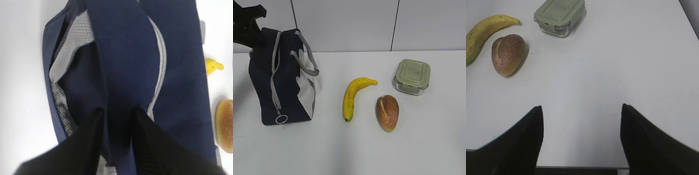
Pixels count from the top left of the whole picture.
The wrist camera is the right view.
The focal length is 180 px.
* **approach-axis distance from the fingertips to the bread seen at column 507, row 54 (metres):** 0.28
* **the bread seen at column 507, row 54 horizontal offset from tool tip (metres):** left by 0.15
